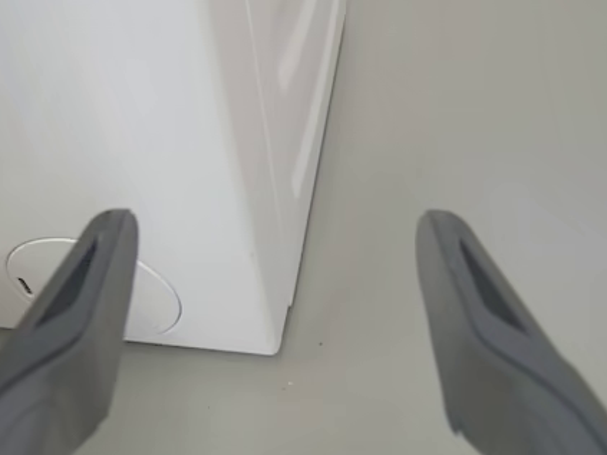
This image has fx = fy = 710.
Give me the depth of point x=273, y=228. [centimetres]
38.5 cm.
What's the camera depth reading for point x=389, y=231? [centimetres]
52.5 cm.
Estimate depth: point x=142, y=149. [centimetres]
30.7 cm.
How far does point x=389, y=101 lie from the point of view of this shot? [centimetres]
61.2 cm.
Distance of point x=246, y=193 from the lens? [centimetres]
32.2 cm.
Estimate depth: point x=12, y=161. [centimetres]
32.9 cm.
